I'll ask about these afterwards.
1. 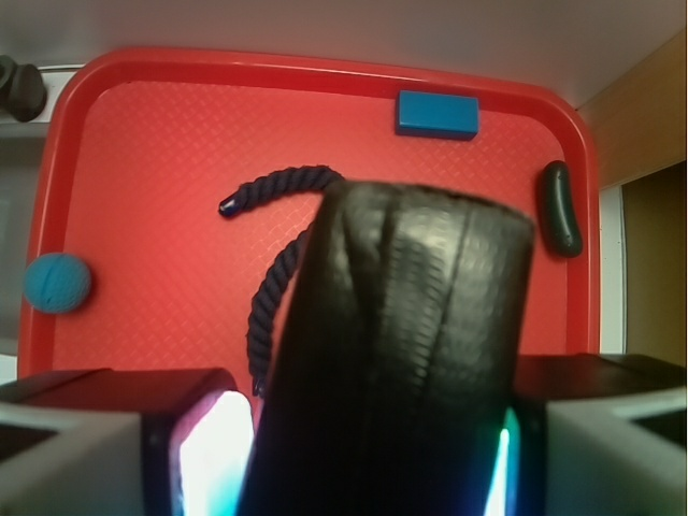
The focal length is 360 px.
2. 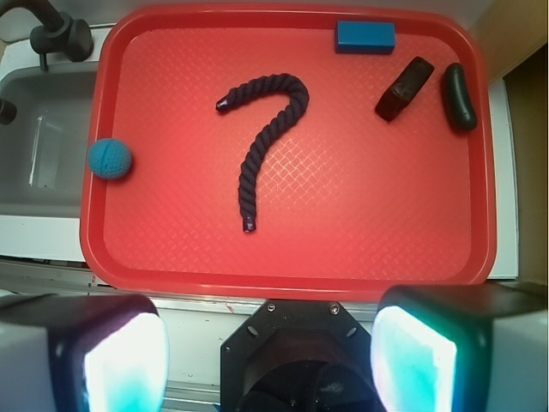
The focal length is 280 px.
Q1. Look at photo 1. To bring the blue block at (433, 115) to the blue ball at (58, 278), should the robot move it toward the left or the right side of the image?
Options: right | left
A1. left

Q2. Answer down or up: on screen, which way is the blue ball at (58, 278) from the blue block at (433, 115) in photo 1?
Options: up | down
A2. down

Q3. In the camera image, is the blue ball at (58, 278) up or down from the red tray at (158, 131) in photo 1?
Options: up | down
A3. down

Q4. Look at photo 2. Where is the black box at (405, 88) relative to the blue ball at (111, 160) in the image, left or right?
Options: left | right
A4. right

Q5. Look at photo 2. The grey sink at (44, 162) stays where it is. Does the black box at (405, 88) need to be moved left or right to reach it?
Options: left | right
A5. left

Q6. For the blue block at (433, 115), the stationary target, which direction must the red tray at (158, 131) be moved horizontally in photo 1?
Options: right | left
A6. right

